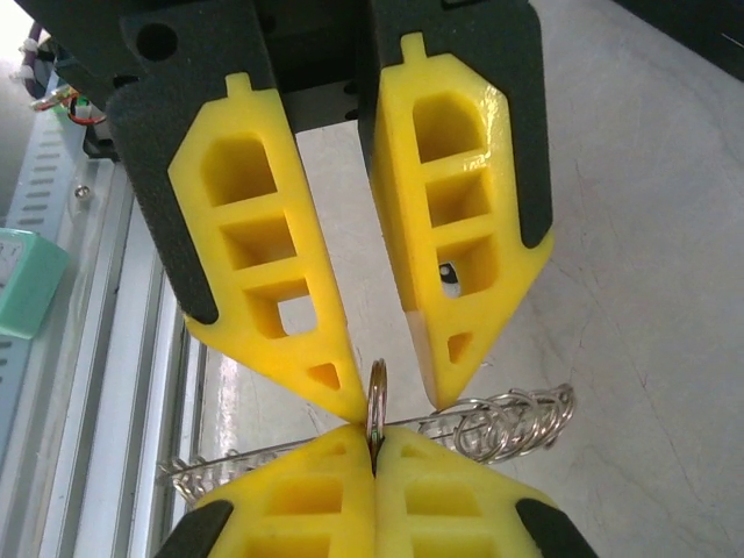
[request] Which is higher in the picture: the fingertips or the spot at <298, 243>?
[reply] The spot at <298, 243>.
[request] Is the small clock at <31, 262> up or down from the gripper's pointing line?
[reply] Down.
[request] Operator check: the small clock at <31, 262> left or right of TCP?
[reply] Left.
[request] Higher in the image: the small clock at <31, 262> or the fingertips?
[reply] The small clock at <31, 262>.
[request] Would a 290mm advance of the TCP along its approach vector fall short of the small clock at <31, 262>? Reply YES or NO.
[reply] NO.
